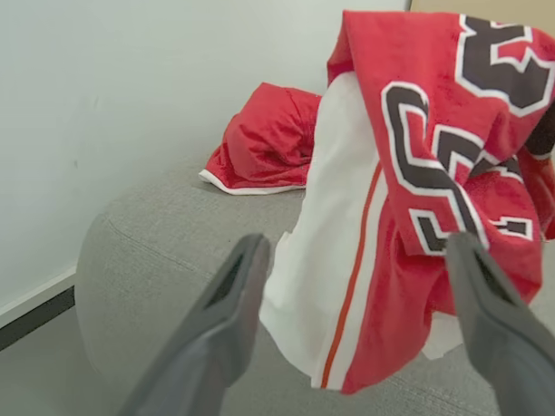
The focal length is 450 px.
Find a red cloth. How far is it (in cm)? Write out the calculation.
Pixel: (259, 160)
Opposite edges: (249, 194), (272, 84)
Size in pixels = sqrt((272 - 249)^2 + (194 - 84)^2) = 112 px
Physical size: about 12.6 cm
Depth = focal length * physical size / size in pixels = 450 * 12.6 / 112 = 50.6 cm
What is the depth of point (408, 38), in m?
0.16
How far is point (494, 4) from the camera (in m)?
1.49
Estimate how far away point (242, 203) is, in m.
0.49
